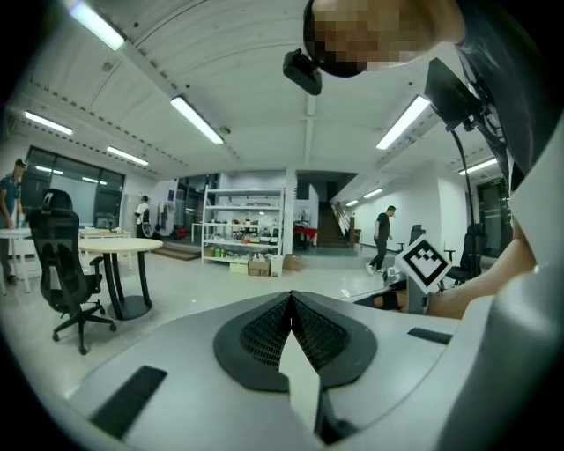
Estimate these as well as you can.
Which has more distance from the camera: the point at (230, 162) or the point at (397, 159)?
It's the point at (230, 162).
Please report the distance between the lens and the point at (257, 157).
About 347 cm.
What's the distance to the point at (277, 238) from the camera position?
Looks like 296 cm.
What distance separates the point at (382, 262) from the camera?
Depth: 309 cm.
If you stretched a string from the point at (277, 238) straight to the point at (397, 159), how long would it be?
Roughly 350 cm.
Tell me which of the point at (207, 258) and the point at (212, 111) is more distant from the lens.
Looks like the point at (207, 258).
